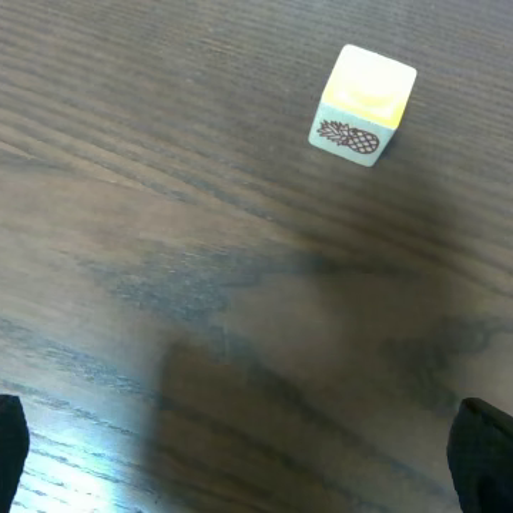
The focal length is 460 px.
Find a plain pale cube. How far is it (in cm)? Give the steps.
Location: (371, 80)
Edge pixels: (342, 156), (381, 56)
Span in pixels = √((381 − 342)² + (156 − 56)²) = 107 px
Actual span ≈ 4.0 cm
Depth = focal length × actual span / span in pixels = 460 × 4.0 / 107 = 17.2 cm
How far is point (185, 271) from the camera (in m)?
0.180
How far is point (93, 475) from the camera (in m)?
0.158
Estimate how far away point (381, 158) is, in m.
0.197
